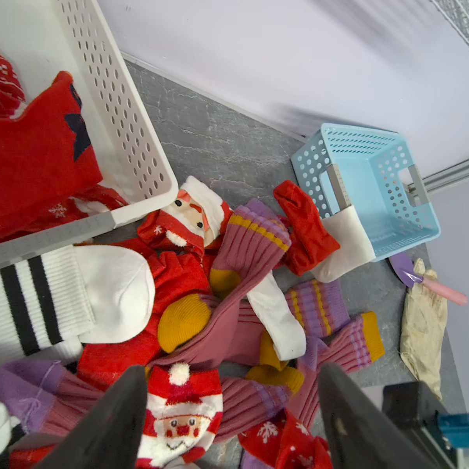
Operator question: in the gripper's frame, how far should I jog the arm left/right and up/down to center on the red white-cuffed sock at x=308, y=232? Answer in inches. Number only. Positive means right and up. (4, -3)
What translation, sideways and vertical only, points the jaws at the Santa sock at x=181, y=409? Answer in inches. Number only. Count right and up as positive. (-2, -6)
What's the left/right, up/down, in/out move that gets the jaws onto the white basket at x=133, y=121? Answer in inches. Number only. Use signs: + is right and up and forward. (-4, 2, 8)
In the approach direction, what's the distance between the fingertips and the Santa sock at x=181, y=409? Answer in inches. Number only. 3
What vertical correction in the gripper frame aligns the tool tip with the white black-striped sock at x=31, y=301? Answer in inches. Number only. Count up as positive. -2
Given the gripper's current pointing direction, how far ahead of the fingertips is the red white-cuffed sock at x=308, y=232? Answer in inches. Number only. 10
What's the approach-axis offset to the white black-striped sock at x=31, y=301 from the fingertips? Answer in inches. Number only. 4
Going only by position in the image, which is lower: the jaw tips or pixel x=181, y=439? pixel x=181, y=439
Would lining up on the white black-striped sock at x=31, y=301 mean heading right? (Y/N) N
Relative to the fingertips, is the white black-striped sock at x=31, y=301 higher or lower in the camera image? higher
